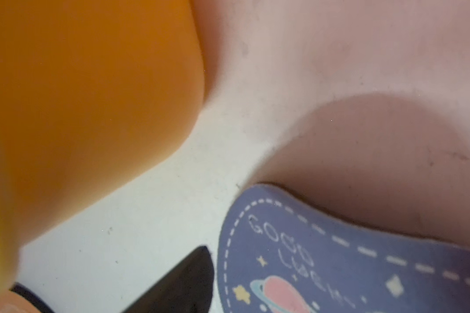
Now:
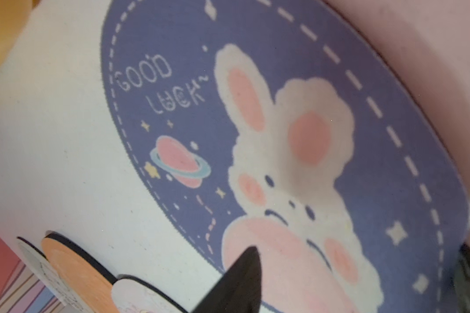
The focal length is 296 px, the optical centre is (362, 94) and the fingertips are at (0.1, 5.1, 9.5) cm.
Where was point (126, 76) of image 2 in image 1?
[261, 225]
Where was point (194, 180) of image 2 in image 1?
out of view
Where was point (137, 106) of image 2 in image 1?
[264, 247]
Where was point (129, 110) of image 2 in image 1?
[249, 243]
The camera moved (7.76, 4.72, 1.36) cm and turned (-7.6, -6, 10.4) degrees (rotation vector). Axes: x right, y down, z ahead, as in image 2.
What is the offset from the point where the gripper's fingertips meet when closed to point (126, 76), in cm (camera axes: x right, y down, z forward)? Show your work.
Match in image 1: (261, 225)
Lens distortion: small
With the camera's turn undone = (261, 225) rotated by (7.6, 6, -10.4) degrees = (318, 190)
Disparity in x = 318 - 126 = 192 px
Pixels from centre = 318 - 362 = -44 px
Depth = (focal length * move right - pixels from centre * move ahead) / disparity = (296 * 7.76 - (-44) * 1.36) / 192 = (2296.96 - (-59.84)) / 192 = 2356.8 / 192 = 12.3 cm
Right of the camera = (x - centre x) * depth / focal length = (126 - 362) * 12.3 / 296 = -9.8 cm
Down from the camera = (y - centre y) * depth / focal length = (76 - 94) * 12.3 / 296 = -0.7 cm
Offset = (right, down, depth) - fingertips = (-9.8, -0.7, 12.3) - (0.1, 5.1, 9.5) = (-9.9, -5.8, 2.8) cm
Between the fingers? no
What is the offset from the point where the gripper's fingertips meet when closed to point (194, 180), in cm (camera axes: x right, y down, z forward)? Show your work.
Match in image 1: out of view, so can't triangulate
Depth ~ 14.0 cm
Right of the camera ~ -7.9 cm
Down from the camera ~ 3.8 cm
Offset = (right, down, depth) - fingertips = (-7.9, 3.8, 14.0) - (0.1, 5.1, 9.5) = (-8.0, -1.3, 4.5) cm
Between the fingers? no
